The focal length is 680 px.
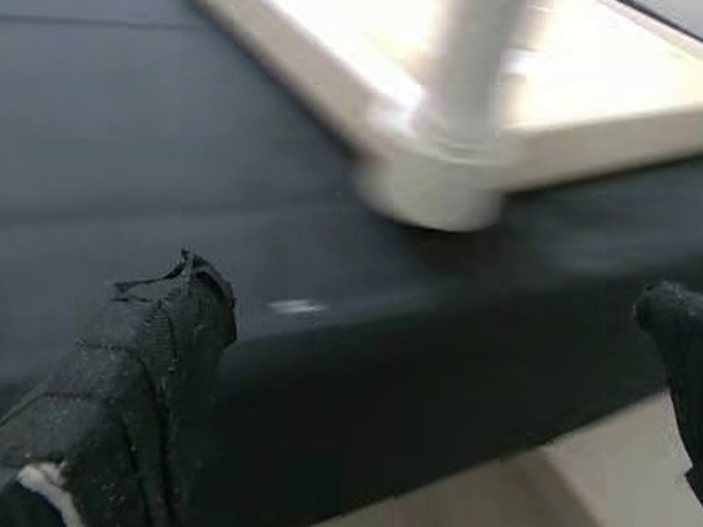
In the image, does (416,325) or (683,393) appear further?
(416,325)

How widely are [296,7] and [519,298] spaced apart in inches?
7.69

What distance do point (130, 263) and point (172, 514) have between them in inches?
4.88

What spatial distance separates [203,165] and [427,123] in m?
0.082

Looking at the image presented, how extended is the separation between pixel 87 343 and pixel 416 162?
0.170 meters

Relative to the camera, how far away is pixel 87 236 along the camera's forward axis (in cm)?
20.3

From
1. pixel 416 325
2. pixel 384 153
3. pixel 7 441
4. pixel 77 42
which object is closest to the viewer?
pixel 7 441

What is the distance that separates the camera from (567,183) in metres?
0.284

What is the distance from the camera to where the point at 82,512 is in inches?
2.57

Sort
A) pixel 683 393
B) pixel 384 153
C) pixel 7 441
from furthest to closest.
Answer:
pixel 384 153
pixel 683 393
pixel 7 441

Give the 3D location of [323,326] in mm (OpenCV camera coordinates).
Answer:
(-7, 17, 188)

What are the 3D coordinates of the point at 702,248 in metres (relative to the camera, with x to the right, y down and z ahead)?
(0.141, -0.006, 0.259)

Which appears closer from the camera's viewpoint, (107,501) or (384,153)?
(107,501)

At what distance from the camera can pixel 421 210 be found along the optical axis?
0.236 m

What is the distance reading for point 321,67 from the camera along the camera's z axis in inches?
11.63

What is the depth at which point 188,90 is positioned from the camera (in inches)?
11.44

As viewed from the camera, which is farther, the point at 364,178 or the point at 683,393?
the point at 364,178

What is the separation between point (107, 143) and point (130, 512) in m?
0.197

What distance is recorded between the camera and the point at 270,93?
30.0 centimetres

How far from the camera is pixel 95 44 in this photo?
12.24 inches

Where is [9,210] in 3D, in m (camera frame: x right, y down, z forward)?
(-0.101, -0.016, 0.207)

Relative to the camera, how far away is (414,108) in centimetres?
23.8

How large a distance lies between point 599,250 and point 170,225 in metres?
0.153
